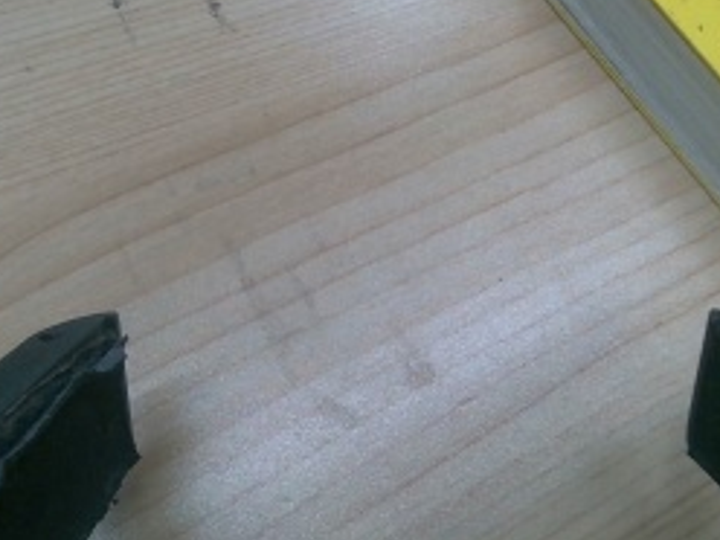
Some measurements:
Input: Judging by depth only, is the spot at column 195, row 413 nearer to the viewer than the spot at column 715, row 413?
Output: no
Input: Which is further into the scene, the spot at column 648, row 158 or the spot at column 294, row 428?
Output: the spot at column 648, row 158
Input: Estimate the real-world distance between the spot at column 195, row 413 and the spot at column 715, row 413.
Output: roughly 81 mm
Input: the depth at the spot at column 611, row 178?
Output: roughly 138 mm
